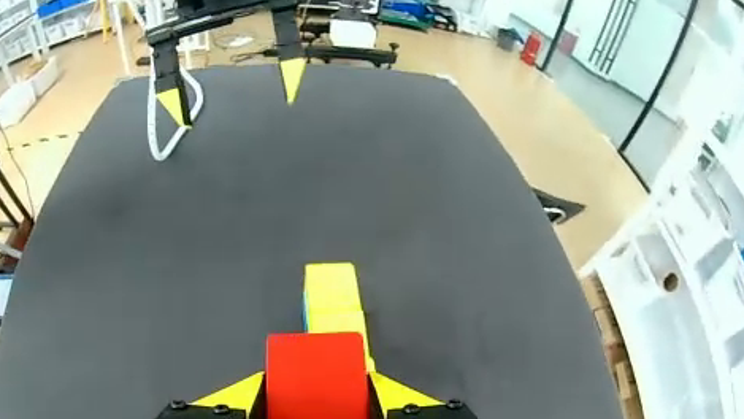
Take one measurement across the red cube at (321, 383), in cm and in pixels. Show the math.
Real size ≈ 3.1 cm
Edges: (265, 383), (367, 383)
Apparent size = 367 - 265 = 102 px
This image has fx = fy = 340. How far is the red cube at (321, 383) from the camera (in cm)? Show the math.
Distance from the camera = focal length × real size / apparent size = 340 × 3.1 / 102 = 10.3 cm
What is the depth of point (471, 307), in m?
0.304
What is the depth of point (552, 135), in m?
2.129
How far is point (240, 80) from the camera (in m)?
0.502
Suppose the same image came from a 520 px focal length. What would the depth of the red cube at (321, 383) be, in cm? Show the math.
Distance from the camera = focal length × real size / apparent size = 520 × 3.1 / 102 = 15.8 cm
